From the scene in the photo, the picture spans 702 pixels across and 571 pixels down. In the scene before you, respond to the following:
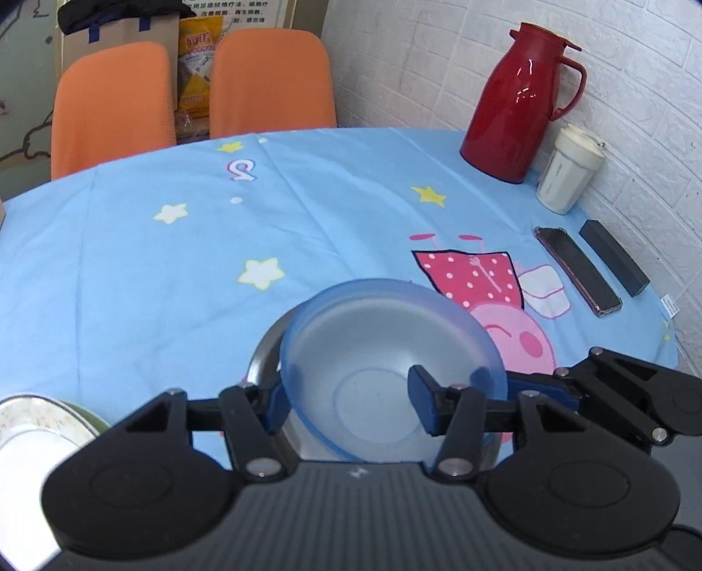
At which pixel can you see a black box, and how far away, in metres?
(611, 256), 0.398 metres

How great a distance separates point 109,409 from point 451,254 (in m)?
0.329

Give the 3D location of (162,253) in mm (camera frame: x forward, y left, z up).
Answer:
(249, 177, 34)

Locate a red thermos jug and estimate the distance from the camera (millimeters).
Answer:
(521, 102), 417 millimeters

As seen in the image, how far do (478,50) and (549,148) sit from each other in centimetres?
27.6

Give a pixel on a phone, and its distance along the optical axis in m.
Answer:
(576, 268), 0.360 m

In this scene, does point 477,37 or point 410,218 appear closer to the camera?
point 410,218

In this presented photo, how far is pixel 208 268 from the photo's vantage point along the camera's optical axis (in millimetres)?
250

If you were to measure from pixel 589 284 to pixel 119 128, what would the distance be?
0.979 metres

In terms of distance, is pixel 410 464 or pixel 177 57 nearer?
pixel 410 464

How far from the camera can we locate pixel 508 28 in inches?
17.92

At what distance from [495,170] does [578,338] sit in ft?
1.122

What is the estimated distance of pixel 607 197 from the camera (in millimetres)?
433

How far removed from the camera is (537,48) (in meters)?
0.353

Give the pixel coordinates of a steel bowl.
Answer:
(263, 356)

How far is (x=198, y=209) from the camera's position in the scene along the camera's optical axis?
0.297 m

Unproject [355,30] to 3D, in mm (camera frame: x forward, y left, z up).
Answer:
(848, 25, 889)

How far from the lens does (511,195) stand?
47.4 centimetres

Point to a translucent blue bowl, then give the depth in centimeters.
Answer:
(385, 352), 14.9 centimeters

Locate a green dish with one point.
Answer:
[91, 417]

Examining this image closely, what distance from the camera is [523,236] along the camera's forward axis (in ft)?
1.278

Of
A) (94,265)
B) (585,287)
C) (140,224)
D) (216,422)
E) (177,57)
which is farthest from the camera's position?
(177,57)

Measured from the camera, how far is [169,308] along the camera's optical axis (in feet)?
0.708
